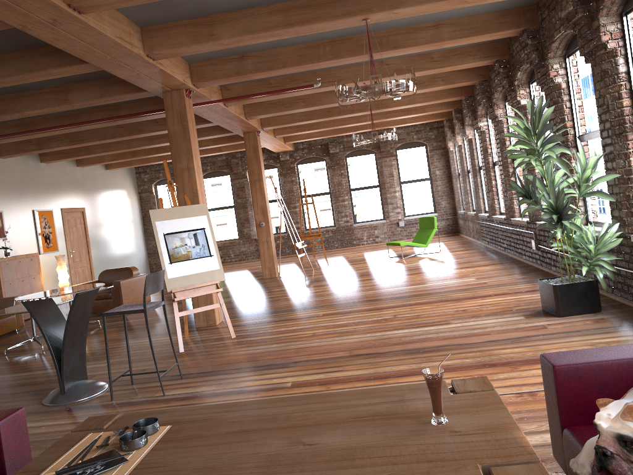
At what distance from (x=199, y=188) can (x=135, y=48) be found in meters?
2.22

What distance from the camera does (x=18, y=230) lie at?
1089cm

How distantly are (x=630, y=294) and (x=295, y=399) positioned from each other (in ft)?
13.9

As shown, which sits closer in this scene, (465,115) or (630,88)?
(630,88)

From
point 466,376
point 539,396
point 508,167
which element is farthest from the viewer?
point 508,167

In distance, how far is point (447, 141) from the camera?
50.0 feet

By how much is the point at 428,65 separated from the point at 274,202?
29.6ft

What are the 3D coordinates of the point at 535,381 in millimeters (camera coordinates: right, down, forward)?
(1447, 1116, 3615)

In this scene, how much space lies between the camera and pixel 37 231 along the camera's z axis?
1146 centimetres

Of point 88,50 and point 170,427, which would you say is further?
point 88,50

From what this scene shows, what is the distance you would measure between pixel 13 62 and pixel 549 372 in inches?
230

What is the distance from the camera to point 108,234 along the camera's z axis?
47.6 feet

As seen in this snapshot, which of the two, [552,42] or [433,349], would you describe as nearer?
[433,349]

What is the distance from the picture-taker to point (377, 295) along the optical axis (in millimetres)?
7667

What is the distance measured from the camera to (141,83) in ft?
21.4

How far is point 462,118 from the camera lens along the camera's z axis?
489 inches

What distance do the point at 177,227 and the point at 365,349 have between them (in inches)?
104

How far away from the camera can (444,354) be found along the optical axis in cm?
449

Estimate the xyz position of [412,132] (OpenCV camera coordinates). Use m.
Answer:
(2.76, -2.30, 15.82)

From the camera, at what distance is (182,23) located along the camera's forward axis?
18.1ft

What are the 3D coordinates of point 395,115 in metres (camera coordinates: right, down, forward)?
(1.81, -2.21, 12.56)

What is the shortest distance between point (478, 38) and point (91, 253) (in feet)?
34.7

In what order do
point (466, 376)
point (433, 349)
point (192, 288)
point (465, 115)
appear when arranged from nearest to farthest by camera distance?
point (466, 376) < point (433, 349) < point (192, 288) < point (465, 115)
